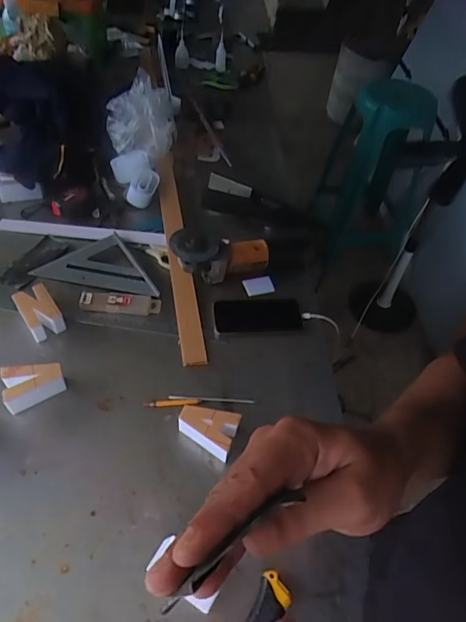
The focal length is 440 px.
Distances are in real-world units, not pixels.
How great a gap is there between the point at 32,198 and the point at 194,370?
563 mm

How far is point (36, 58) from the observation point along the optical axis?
118.5cm

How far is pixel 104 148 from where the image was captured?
3.527 feet

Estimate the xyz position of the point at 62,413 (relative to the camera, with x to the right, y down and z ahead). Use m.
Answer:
(-0.261, 0.157, 0.675)

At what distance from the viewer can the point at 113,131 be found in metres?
1.07

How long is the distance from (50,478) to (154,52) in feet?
5.79

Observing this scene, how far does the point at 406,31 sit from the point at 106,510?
271.7 cm

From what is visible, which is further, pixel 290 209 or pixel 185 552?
pixel 290 209

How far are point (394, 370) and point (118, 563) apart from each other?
1.42 meters

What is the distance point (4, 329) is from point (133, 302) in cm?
22.5

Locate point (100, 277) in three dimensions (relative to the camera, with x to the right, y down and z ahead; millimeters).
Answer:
(-258, -64, 856)

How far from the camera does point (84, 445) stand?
64.8 cm

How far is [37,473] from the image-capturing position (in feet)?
2.02

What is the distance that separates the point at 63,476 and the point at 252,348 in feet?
1.15

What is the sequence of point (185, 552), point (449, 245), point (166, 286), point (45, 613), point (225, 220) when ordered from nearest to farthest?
point (185, 552), point (45, 613), point (166, 286), point (225, 220), point (449, 245)

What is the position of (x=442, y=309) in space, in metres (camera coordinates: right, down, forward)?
(0.781, -0.005, 1.643)

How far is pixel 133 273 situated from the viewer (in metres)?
0.87

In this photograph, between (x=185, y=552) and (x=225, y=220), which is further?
(x=225, y=220)

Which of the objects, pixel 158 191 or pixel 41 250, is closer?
pixel 41 250

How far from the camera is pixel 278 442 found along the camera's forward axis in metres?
0.22

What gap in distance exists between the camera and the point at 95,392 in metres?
0.70

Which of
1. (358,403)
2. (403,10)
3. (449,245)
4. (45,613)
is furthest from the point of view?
(403,10)

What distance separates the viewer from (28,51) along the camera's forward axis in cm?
117.3
